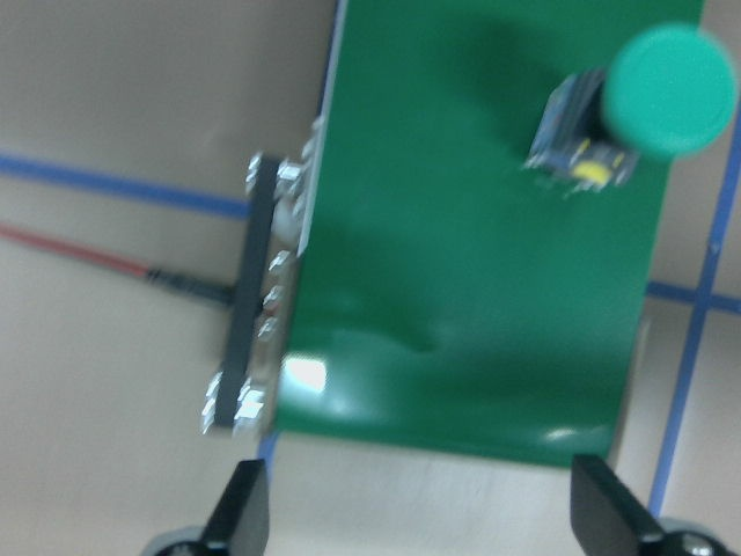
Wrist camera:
Question: In the tool frame, what's the up-or-down component of the offset to the green round-capped plastic button @ (x=669, y=86) from the tool axis?
Answer: 12 centimetres up

Question: sideways move needed to align with the green round-capped plastic button @ (x=669, y=86)?
Answer: 8 centimetres right

Question: At what distance from the camera does the green round-capped plastic button @ (x=669, y=86) appear?
Answer: 17 centimetres

